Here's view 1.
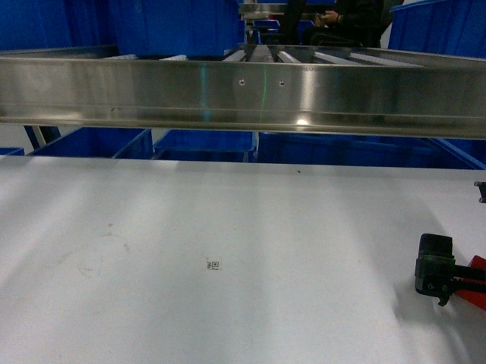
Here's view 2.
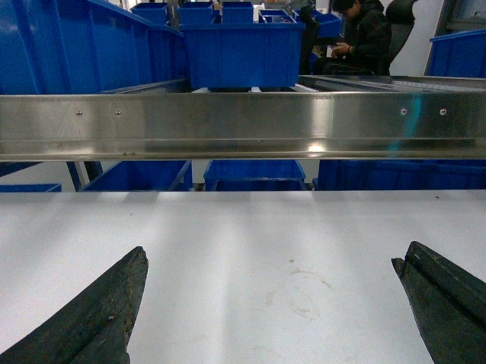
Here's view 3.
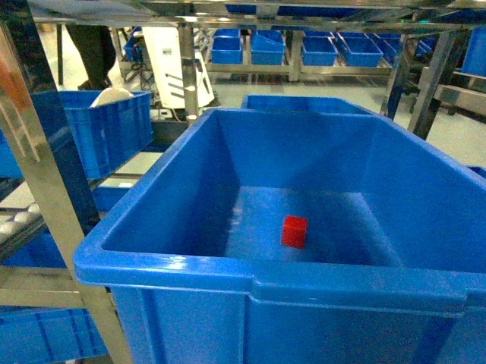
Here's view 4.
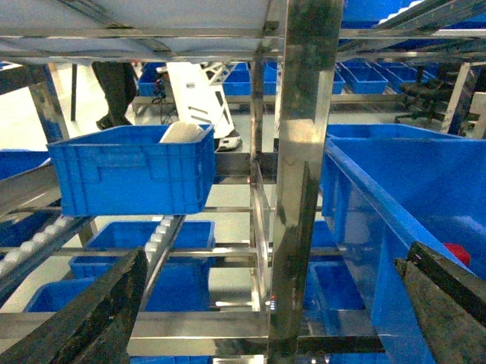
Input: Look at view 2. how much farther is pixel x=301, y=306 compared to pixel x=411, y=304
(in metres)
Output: 0.239m
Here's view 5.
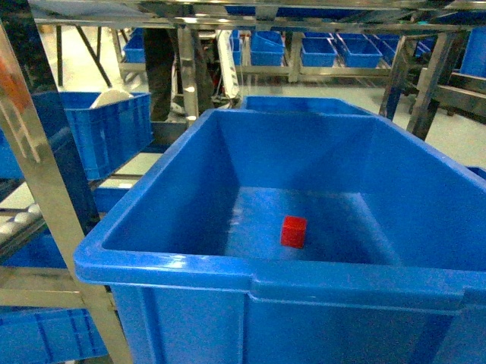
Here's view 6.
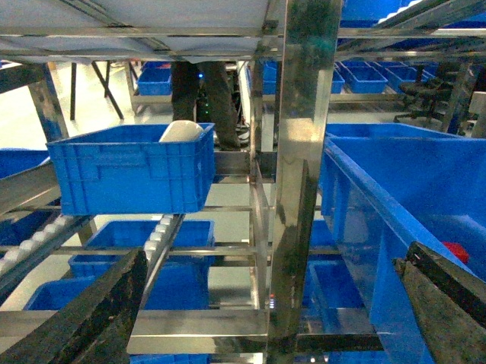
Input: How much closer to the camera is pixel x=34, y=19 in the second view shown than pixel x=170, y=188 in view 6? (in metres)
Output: 0.247m
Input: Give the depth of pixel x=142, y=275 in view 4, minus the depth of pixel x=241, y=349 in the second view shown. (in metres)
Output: -0.193m
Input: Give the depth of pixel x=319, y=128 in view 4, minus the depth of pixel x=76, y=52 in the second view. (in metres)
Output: -0.251m
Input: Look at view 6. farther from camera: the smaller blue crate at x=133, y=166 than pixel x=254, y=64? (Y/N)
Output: N
